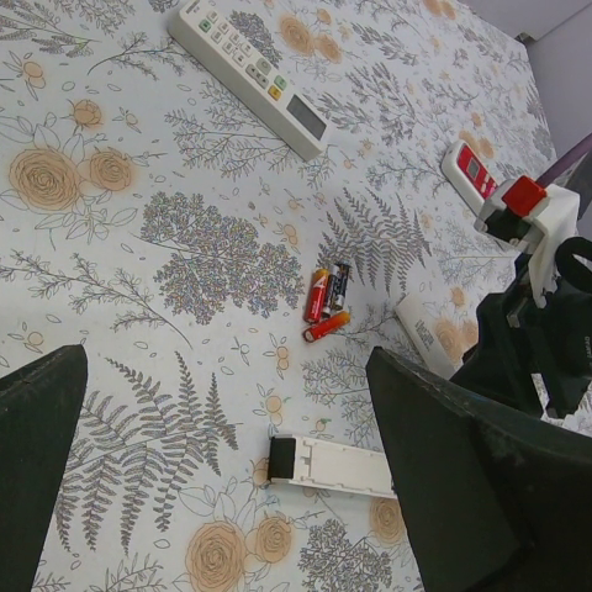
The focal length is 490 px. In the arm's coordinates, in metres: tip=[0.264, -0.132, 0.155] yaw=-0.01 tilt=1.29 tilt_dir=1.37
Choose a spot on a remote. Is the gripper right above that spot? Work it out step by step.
Remote: at (199, 27)
Where the gripper would land: (86, 407)
Error right in the image ≈ 0.040 m
Error up in the image ≈ 0.268 m
Image right, in the arm's axes = (cos(yaw), sin(yaw)) = (cos(-0.01), sin(-0.01)) = (1.000, -0.010)
Image up, in the arm's axes = (-sin(yaw), cos(yaw)) = (0.010, 1.000)
Move = error right × image right + error up × image up = 0.040 × (1.000, -0.010) + 0.268 × (0.010, 1.000) = (0.043, 0.268) m
New position = tip + move = (0.264, -0.132) + (0.043, 0.268) = (0.307, 0.136) m
Length of the move = √(0.043² + 0.268²) = 0.271 m
Lined up (within 0.02 m)? 0.271 ≥ 0.02, so no
